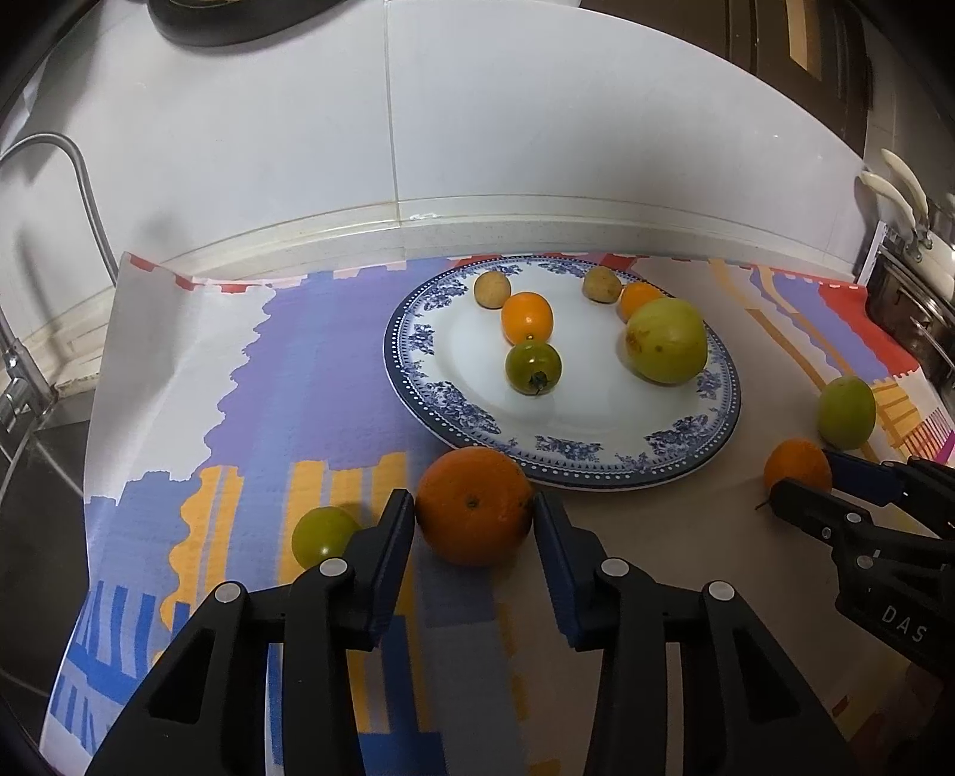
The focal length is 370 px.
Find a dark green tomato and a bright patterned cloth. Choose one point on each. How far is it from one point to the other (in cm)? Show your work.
Dark green tomato: pixel (532, 365), depth ≈ 17.4 cm
Bright patterned cloth: pixel (260, 410), depth ≈ 18.7 cm
Gap in the image plane ≈ 15.3 cm
Depth gap = 18.7 - 17.4 = 1.3 cm
Total distance = √(gap in the image plane² + depth gap²) = √(15.3² + 1.3²) = 15.4 cm
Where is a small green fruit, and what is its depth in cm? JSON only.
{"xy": [323, 532], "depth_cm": 11.4}
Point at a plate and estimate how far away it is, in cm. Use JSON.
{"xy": [608, 429], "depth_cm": 16.9}
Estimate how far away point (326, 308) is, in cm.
25.4
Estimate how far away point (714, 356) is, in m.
0.201
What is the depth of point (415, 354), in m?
0.198
